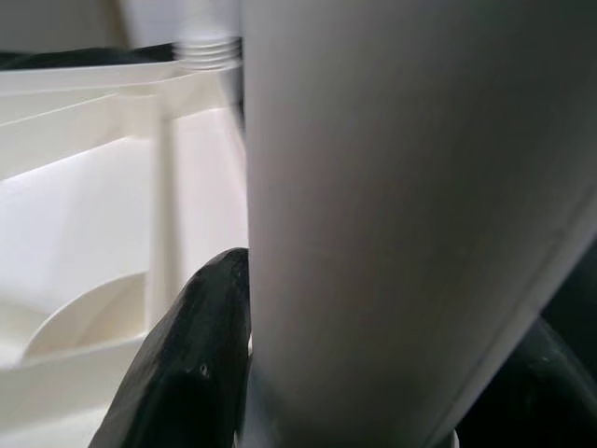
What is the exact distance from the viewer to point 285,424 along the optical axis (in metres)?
0.064

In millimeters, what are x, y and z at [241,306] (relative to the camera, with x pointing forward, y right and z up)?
(69, -10, -16)

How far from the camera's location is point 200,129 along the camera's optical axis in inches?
13.84

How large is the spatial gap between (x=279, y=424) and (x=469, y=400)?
0.104 feet

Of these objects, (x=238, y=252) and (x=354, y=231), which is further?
(x=238, y=252)

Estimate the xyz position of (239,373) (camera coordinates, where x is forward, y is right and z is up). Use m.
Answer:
(0.065, -0.010, -0.026)

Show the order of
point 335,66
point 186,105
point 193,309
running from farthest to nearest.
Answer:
point 186,105
point 193,309
point 335,66

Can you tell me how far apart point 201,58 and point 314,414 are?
0.366 m

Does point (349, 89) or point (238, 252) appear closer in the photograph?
point (349, 89)

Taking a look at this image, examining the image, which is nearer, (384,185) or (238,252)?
(384,185)

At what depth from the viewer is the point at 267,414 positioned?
6.6 centimetres

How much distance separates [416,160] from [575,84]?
0.019 meters

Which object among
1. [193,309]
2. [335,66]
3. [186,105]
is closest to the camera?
[335,66]

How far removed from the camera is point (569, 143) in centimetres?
4.6

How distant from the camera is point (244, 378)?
0.217 ft

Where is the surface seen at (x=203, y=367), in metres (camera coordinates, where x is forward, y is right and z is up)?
(0.058, -0.015, -0.023)

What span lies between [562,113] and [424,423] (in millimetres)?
48

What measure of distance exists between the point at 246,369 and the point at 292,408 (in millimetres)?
10

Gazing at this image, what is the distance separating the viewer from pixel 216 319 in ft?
0.212

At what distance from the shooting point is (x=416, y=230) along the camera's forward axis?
0.051 meters

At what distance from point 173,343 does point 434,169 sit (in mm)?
47

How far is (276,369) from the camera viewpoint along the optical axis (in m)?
0.063

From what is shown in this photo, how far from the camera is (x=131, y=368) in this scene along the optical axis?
61 mm
